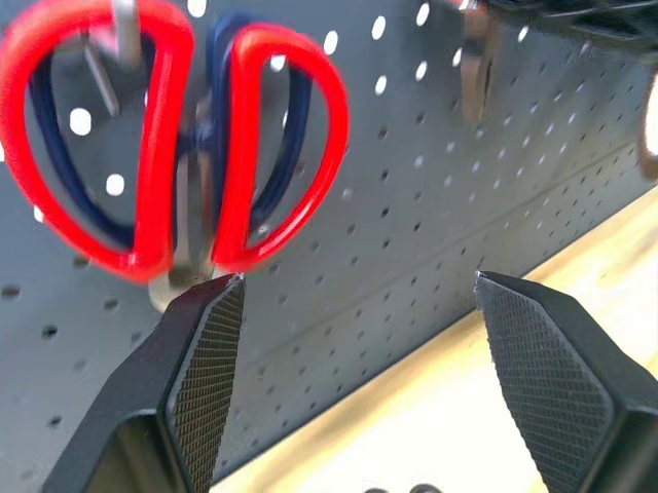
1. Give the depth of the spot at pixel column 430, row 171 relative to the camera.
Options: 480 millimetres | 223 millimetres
223 millimetres
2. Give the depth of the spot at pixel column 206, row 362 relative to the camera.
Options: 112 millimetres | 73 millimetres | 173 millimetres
73 millimetres
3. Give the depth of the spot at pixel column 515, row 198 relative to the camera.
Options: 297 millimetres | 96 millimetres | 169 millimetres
297 millimetres
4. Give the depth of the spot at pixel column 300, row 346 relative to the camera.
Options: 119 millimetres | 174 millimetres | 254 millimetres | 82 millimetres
254 millimetres
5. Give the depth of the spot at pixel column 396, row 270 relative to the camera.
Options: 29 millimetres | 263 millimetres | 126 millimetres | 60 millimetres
263 millimetres
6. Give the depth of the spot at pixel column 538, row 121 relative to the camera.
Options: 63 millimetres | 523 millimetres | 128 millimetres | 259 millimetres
259 millimetres
